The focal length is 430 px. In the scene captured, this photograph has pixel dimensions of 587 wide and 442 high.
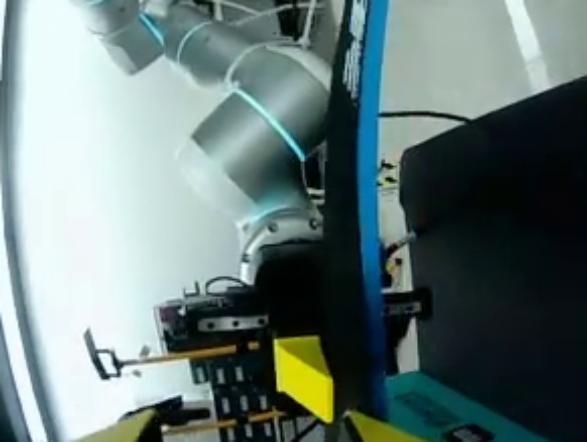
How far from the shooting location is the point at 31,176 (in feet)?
8.884

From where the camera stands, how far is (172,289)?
2941mm

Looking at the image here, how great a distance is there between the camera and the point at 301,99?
1.185 ft

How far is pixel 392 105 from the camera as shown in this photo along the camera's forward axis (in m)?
2.213

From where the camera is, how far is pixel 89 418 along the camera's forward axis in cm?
270.6

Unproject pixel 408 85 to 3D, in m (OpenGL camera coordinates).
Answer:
(0.587, 0.686, -2.025)

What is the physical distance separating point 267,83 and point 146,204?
9.093ft

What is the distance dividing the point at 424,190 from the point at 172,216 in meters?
2.535

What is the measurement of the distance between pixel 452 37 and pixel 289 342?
1.783m

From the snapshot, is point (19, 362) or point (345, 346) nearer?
point (345, 346)

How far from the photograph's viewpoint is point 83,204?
2.804 metres

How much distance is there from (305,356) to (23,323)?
10.475ft

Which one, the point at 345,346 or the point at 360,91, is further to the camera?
the point at 345,346

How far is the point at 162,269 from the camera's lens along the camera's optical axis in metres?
2.932

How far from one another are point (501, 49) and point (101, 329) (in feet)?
9.672

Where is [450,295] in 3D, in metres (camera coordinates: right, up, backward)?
(0.254, -0.113, -0.642)

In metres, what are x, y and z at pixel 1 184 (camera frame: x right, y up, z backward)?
(-2.064, 0.315, -2.515)

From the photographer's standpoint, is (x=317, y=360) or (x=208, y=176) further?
(x=208, y=176)

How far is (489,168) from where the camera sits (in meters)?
0.525

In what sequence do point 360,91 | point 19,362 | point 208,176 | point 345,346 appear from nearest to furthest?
point 360,91
point 345,346
point 208,176
point 19,362

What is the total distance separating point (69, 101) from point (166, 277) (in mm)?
1536

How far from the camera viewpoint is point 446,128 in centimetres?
181.0

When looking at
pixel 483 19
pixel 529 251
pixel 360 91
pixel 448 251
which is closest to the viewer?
pixel 360 91
